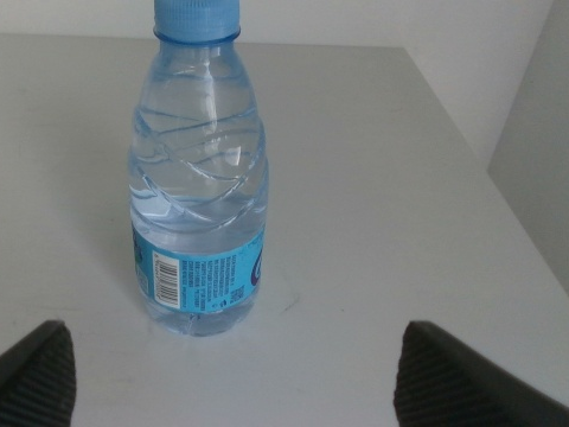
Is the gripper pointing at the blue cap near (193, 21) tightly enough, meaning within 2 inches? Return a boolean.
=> false
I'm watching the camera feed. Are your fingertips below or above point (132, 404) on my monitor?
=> In the picture, the fingertips are above point (132, 404).
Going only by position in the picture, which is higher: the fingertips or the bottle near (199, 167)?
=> In the picture, the bottle near (199, 167) appears higher than the fingertips.
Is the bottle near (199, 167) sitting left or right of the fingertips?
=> Easy: left.
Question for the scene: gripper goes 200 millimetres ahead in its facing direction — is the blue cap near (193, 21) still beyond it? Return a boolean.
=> false
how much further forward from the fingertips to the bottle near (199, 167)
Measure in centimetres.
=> Approximately 11.0 centimetres.
